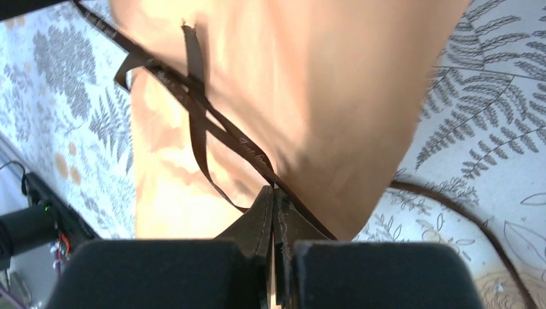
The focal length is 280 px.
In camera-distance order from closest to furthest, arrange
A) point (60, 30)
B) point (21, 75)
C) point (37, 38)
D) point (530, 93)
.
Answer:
point (530, 93) < point (60, 30) < point (37, 38) < point (21, 75)

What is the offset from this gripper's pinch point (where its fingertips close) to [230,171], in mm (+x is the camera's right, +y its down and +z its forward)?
(-27, -10, 24)

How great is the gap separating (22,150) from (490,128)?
630 mm

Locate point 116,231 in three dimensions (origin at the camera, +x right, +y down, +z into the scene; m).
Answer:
(-0.200, 0.093, 0.347)

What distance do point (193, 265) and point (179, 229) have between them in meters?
0.187

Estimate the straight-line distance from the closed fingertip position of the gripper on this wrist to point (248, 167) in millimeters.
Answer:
26

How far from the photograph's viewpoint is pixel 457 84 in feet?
0.424

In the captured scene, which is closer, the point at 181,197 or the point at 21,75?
the point at 181,197

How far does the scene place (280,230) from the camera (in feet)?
0.283

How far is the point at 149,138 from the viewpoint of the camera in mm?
197

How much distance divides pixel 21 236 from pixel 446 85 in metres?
0.519

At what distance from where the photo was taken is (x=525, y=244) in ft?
0.422

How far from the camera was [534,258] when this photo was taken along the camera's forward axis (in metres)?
0.128

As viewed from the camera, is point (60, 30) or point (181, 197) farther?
point (60, 30)

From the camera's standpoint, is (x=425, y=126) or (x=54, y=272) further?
(x=54, y=272)

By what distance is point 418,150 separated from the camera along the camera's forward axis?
144 millimetres

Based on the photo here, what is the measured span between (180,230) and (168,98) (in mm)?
94

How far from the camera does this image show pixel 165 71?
0.171 meters

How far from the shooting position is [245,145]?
16.4cm

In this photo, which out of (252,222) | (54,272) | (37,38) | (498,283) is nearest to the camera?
(252,222)

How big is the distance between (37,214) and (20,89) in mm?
188

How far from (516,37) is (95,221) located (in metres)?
0.452

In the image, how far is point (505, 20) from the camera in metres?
0.115

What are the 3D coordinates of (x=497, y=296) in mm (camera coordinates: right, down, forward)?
(112, 70, 140)

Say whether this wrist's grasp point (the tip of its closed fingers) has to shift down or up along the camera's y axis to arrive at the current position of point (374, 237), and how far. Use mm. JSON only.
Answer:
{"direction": "down", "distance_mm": 30}

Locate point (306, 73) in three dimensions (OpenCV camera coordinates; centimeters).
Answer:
(1.6, -4.4, 14.7)

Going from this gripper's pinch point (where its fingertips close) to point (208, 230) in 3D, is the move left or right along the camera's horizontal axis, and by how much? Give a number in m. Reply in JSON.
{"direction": "left", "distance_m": 0.045}
